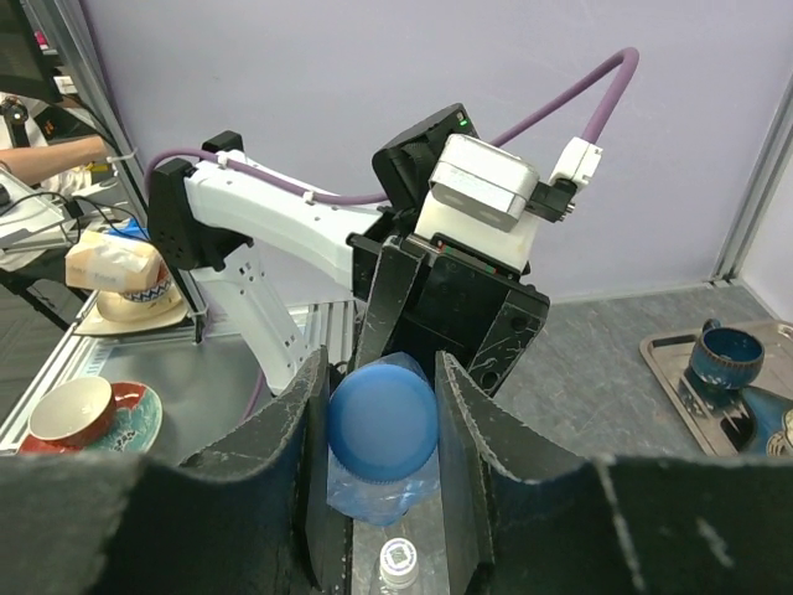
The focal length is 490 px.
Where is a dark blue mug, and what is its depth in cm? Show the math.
Pixel: (727, 356)
Edge pixels: (716, 385), (738, 330)
Size in pixels = √((738 - 716)² + (385 - 330)²) = 59 px
Real size ≈ 9.0 cm
Distance = focal length · real size / size in pixels = 490 · 9.0 / 59 = 74.7 cm
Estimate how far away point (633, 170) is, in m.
0.799
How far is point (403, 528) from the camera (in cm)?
59.5
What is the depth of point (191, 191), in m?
0.442
